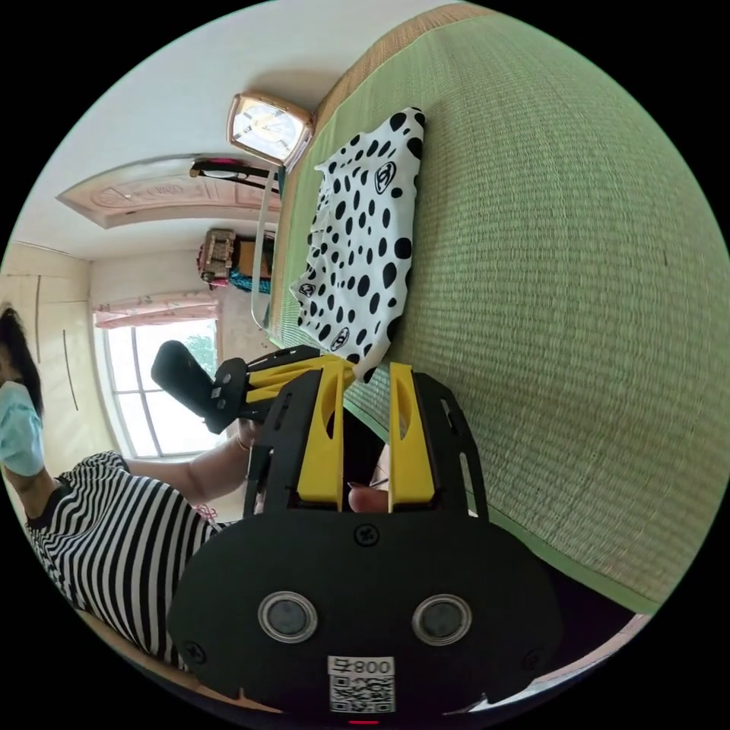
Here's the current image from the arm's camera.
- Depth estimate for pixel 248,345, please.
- 276.7 cm
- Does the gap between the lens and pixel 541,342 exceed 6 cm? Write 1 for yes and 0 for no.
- 1
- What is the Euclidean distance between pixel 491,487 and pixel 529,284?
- 15.4 cm
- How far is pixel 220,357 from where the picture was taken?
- 260.0 cm
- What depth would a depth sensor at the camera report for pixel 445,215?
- 16.2 cm
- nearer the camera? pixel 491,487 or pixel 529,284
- pixel 529,284
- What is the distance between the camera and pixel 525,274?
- 11.4 cm
